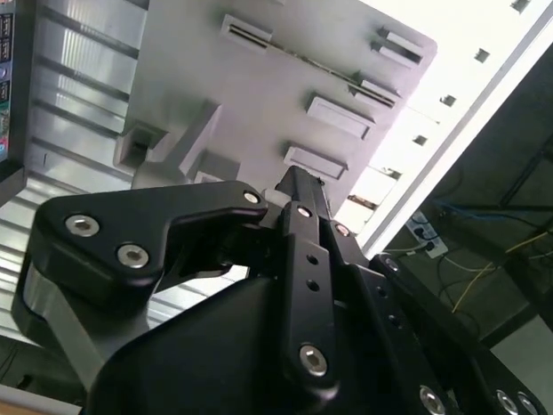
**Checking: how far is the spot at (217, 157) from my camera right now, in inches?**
It's 12.7 in away.

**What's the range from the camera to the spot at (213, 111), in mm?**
Roughly 288 mm from the viewpoint.

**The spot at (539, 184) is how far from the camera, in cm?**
The depth is 121.6 cm.

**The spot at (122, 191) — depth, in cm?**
Depth: 8.8 cm.

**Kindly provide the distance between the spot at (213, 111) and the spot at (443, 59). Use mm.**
Approximately 191 mm.

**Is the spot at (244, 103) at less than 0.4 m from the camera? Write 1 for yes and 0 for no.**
1

